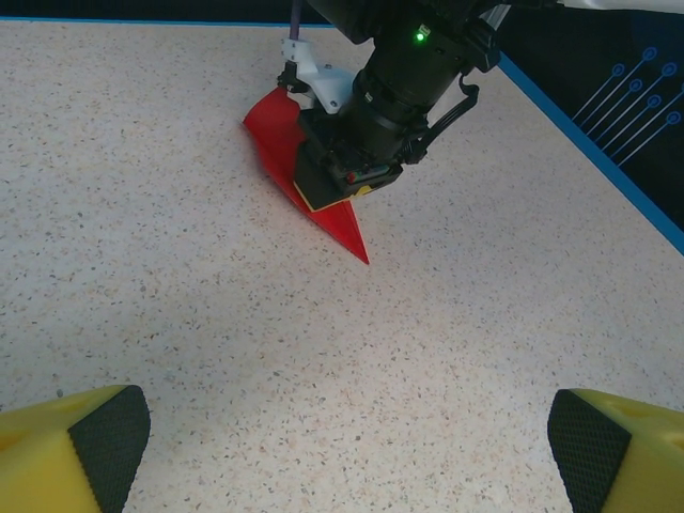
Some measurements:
* **the surface at <187, 460> compared to the paper plane at <273, 130>, nearer:** the surface at <187, 460>
* **depth margin the surface at <573, 39> over the surface at <153, 405>:** 415 mm
* **nearer to lens (the surface at <564, 224> / the surface at <201, 312>):** the surface at <201, 312>
* **depth of the surface at <27, 179>:** 332 mm
* **the surface at <75, 417> range from camera:** 73 mm
* **direct distance the surface at <75, 417>–the surface at <153, 405>:** 221 mm
* **Euclidean distance the surface at <187, 460> to the paper plane at <273, 130>:** 289 mm
